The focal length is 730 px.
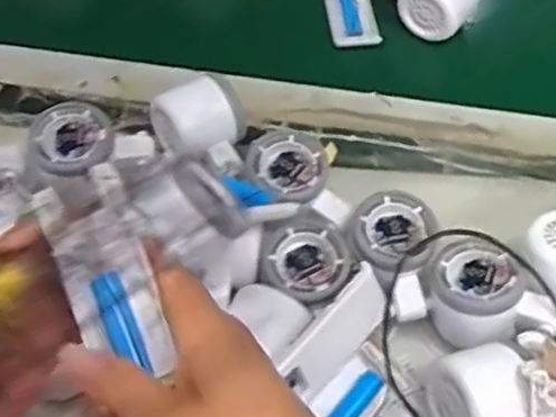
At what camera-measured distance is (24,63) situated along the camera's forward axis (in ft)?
2.010

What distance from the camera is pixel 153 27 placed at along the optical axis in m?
0.718

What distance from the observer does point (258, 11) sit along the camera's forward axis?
0.717 m

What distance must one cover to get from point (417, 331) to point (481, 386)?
0.250 feet

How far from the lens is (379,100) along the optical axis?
0.605 metres

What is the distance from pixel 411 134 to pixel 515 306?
17.5cm

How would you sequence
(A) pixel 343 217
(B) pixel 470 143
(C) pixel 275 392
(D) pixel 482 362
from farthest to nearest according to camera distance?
(B) pixel 470 143, (A) pixel 343 217, (D) pixel 482 362, (C) pixel 275 392

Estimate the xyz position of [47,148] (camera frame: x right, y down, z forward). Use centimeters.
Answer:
(-15.6, -4.0, 49.6)

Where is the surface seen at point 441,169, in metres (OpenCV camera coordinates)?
(0.128, -0.031, 0.577)

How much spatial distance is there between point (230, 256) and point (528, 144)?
0.275 m

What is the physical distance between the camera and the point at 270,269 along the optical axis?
477 mm

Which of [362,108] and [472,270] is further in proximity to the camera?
[362,108]

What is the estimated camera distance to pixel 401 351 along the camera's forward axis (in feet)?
1.636

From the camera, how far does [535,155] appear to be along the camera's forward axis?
0.587 meters

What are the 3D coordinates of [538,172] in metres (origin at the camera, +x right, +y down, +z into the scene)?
(0.204, -0.028, 0.577)

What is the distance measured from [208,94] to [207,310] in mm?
246

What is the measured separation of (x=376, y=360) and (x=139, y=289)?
194mm

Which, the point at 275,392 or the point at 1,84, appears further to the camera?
the point at 1,84

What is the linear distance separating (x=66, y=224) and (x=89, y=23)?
0.421 meters

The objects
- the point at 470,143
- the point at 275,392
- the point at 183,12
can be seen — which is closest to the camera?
the point at 275,392

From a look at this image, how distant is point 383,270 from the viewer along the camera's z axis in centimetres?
47.8

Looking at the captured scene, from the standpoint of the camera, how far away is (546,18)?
0.734 meters

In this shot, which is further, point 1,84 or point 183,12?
point 183,12
